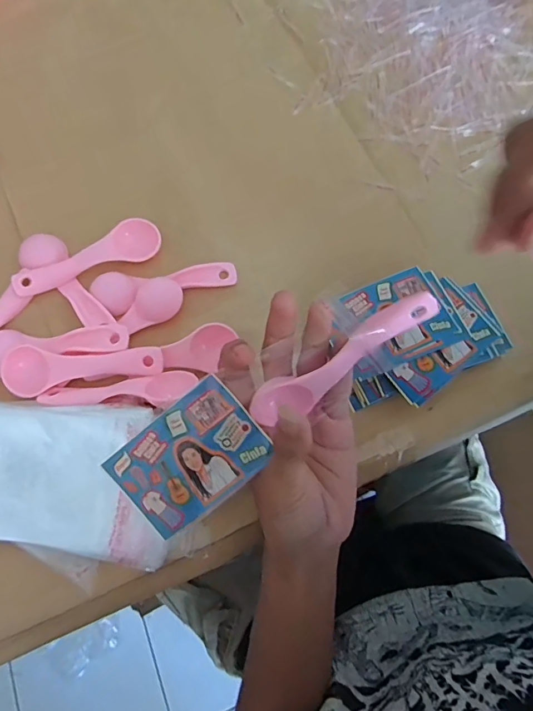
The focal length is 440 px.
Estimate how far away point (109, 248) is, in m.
0.34
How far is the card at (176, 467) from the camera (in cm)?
25.9
